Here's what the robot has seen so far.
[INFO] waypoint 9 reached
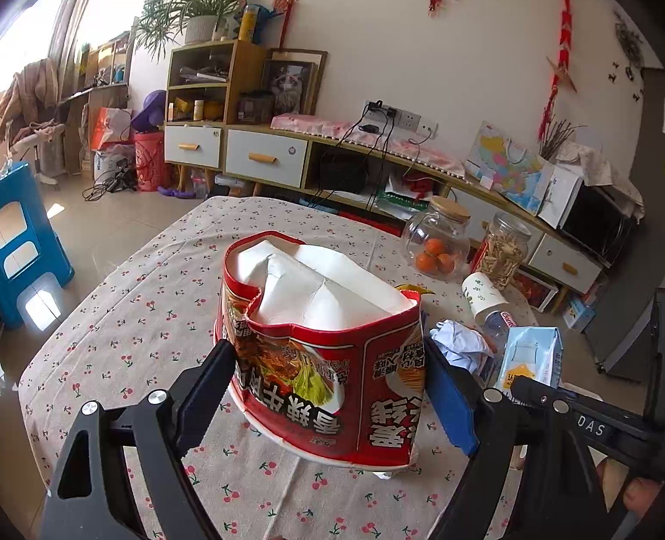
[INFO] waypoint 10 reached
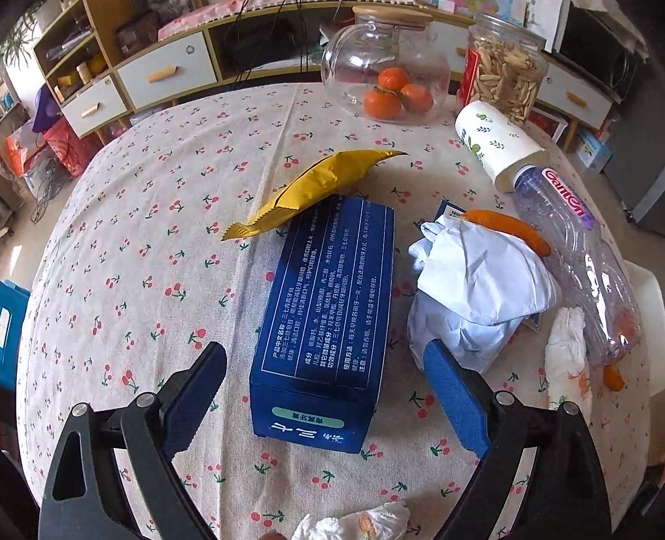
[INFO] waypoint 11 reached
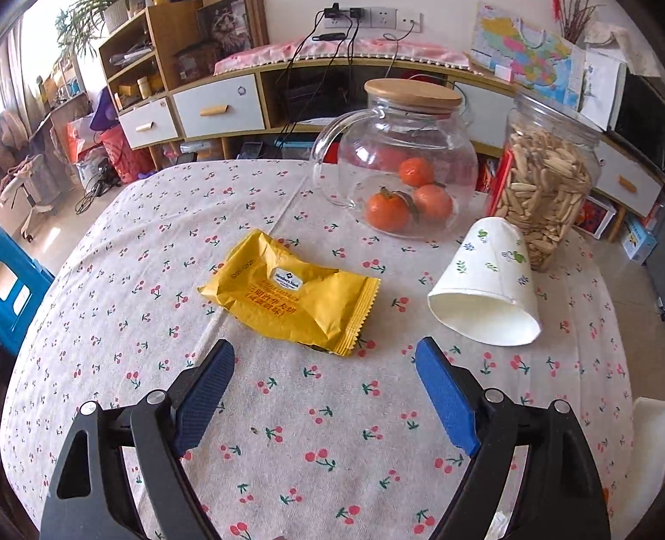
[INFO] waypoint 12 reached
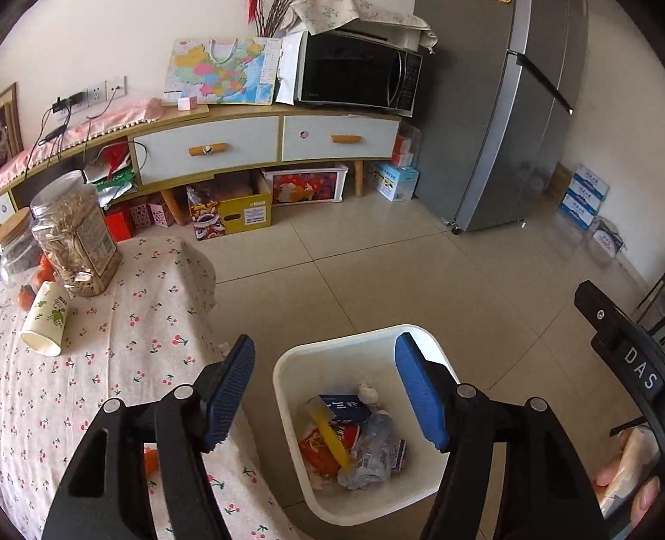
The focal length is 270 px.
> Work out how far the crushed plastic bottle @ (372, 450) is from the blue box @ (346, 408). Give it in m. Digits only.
0.093
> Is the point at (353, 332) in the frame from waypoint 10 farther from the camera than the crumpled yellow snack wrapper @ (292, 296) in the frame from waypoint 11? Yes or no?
No
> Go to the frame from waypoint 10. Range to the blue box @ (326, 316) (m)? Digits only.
0.115
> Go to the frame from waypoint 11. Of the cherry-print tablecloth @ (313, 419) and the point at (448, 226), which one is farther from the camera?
point at (448, 226)
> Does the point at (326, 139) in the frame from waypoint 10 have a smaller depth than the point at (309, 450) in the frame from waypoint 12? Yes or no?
Yes
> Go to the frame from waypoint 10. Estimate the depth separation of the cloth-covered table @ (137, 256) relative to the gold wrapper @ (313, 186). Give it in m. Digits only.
0.052
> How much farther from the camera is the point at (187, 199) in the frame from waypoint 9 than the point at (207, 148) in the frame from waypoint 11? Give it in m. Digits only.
0.339
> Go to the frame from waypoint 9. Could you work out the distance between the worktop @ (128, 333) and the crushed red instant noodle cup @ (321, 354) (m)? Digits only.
0.286
